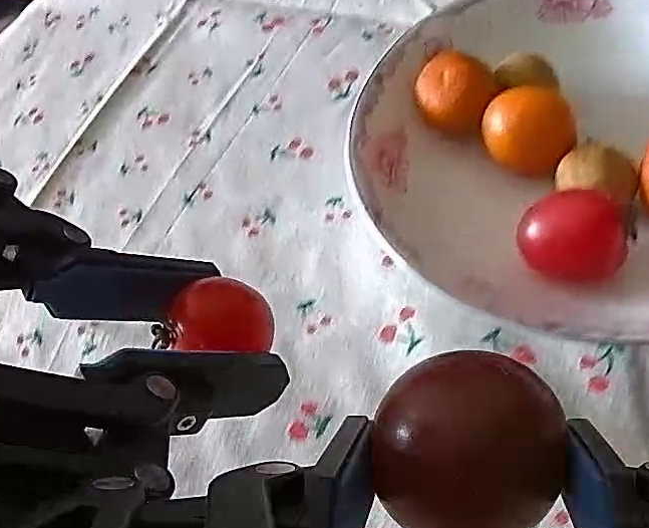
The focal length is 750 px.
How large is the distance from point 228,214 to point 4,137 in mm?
155

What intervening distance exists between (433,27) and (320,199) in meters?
0.082

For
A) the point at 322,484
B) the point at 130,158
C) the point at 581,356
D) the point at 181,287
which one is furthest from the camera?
the point at 130,158

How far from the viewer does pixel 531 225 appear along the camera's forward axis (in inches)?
8.77

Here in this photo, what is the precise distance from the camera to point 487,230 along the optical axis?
0.248m

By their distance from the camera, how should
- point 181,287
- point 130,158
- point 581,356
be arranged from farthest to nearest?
point 130,158, point 581,356, point 181,287

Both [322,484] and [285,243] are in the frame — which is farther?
[285,243]

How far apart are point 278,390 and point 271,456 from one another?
0.050m

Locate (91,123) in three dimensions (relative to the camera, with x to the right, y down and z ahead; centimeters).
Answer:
(-11.6, -6.7, 35.0)

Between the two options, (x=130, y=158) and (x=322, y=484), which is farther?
(x=130, y=158)

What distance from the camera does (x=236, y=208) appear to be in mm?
297

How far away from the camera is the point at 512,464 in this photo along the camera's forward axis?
0.122 metres

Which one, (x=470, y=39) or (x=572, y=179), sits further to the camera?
(x=470, y=39)

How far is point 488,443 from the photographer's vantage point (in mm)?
122

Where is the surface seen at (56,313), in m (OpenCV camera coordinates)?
(-0.069, 0.013, 0.182)

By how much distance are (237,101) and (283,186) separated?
0.061 metres

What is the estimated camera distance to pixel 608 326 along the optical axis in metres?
0.202

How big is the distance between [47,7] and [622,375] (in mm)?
400

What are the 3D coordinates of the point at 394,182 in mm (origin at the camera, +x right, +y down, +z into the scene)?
(24, -28, 254)

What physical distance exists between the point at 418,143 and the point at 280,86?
3.62 inches

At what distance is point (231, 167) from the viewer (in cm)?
31.1

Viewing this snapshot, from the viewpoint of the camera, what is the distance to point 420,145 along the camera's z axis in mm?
270

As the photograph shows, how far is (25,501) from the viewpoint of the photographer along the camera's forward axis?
111 mm
